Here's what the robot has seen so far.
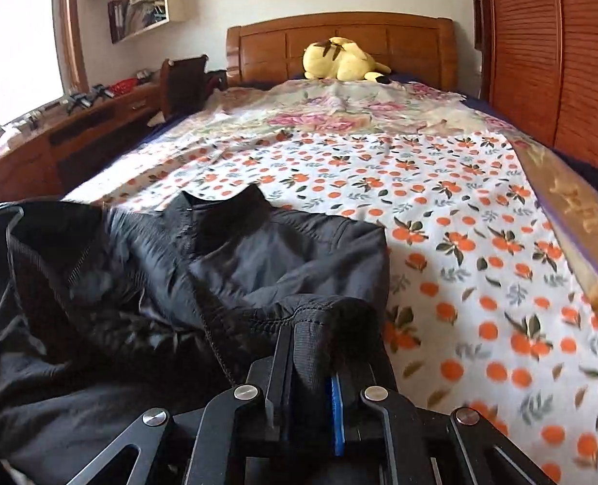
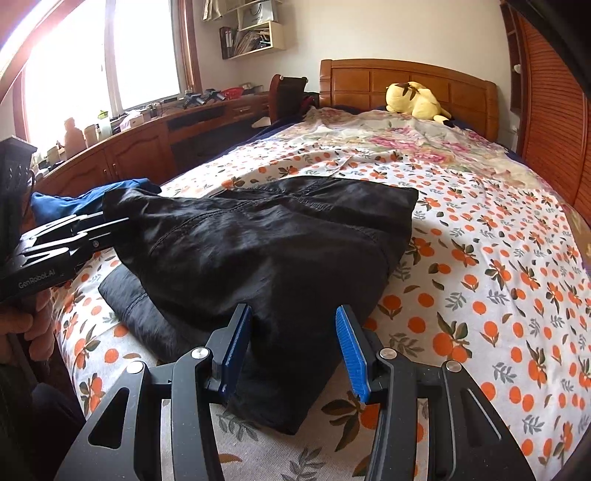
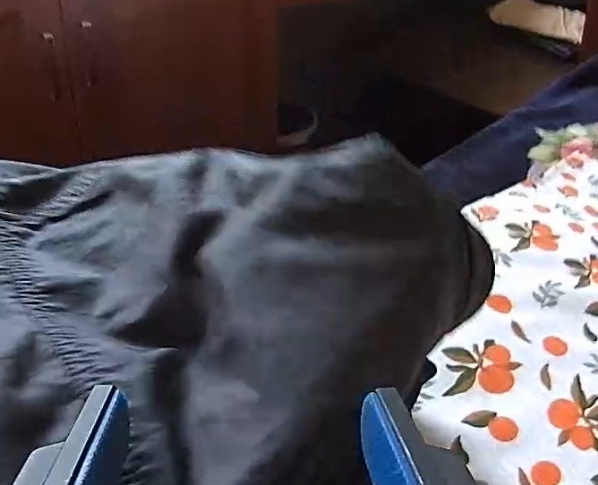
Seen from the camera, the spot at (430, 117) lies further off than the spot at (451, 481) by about 97.3 cm.
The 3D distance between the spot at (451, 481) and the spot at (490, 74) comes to 112.9 cm.
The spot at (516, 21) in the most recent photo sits 124.2 cm from the camera.
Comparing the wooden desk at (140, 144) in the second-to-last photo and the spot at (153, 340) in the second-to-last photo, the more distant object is the wooden desk at (140, 144) in the second-to-last photo.
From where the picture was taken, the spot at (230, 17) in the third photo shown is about 75.9 cm away.
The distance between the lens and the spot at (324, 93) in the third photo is 118.8 cm.
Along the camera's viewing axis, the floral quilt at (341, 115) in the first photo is 103.7 cm out.
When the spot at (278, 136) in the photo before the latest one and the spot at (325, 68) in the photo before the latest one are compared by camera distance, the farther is the spot at (325, 68) in the photo before the latest one.
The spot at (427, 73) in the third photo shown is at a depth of 109.6 cm.
